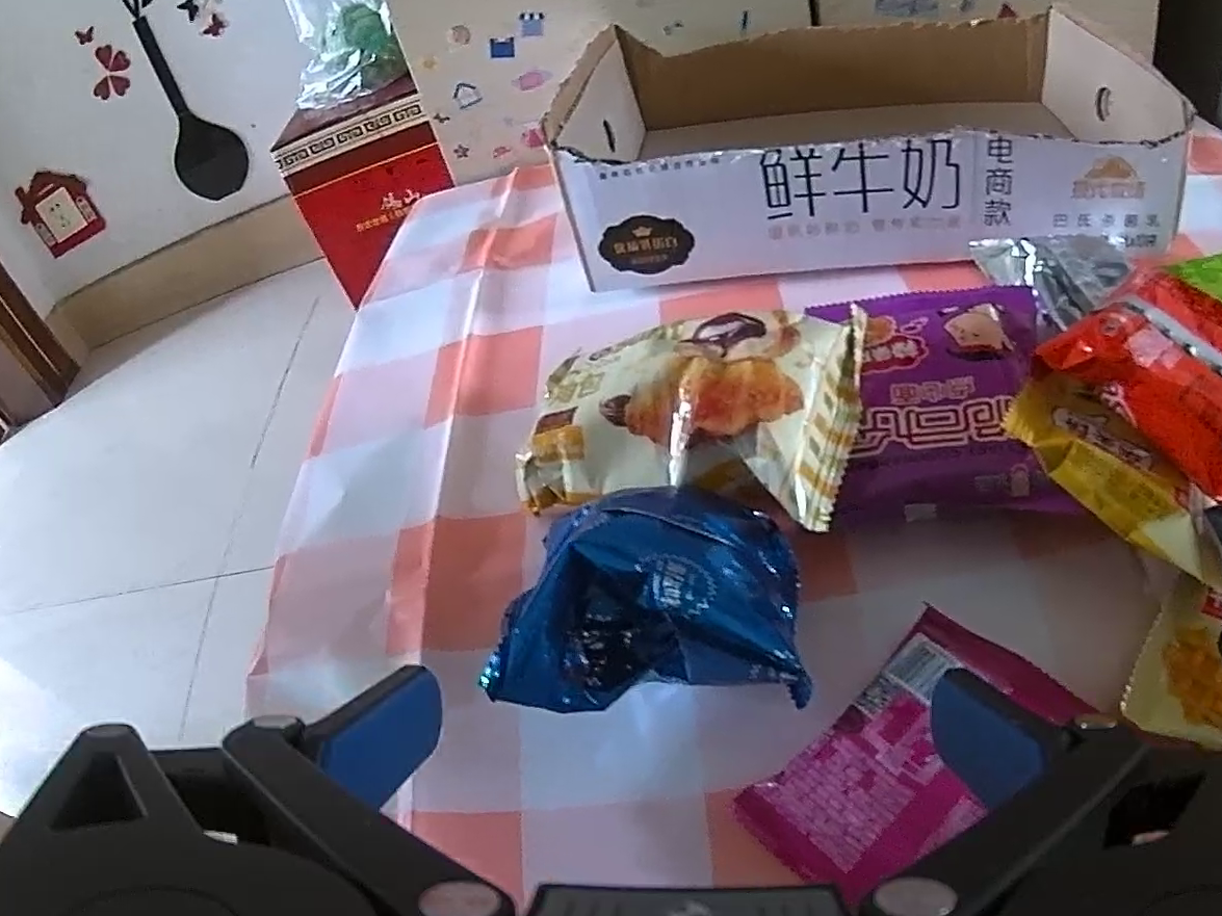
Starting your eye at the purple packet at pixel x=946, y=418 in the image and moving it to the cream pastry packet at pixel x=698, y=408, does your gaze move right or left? Left.
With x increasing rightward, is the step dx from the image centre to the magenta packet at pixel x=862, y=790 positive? Yes.
